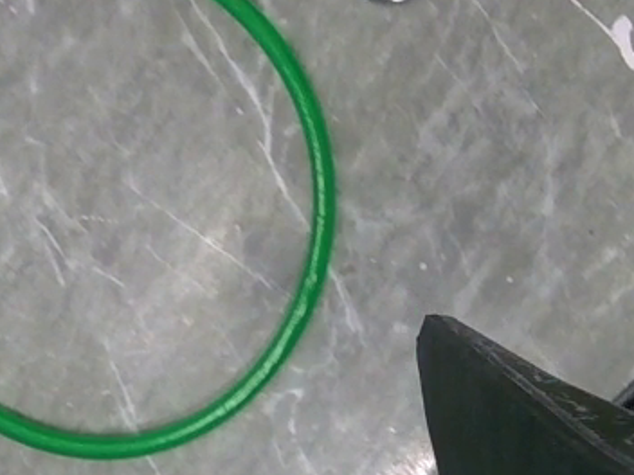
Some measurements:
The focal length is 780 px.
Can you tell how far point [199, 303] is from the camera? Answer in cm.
41.6 cm
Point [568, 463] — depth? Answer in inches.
3.5 in
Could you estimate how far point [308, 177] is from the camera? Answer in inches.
16.3 in
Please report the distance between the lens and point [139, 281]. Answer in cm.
41.5 cm
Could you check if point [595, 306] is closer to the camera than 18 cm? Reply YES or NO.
NO
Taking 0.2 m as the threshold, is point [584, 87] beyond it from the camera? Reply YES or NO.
YES
